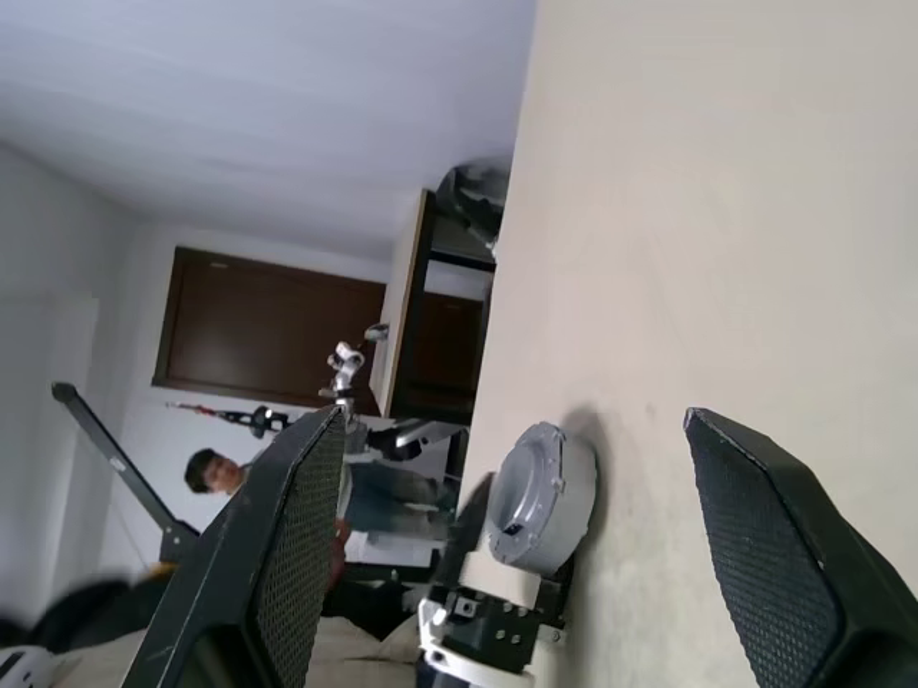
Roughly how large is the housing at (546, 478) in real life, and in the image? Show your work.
True size ~ 8.7 cm
Endpoints: (521, 570), (561, 429)
Apparent size = sqrt((561 - 521)**2 + (570 - 429)**2) = 147 px
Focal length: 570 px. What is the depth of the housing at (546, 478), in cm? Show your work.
Depth = focal length * true size / apparent size = 570 * 8.7 / 147 = 33.7 cm
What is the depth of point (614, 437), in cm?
33.6
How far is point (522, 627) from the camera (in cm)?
31.2
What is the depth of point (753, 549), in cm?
8.2
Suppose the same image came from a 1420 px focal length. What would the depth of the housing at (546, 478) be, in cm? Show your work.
Depth = focal length * true size / apparent size = 1420 * 8.7 / 147 = 84.0 cm
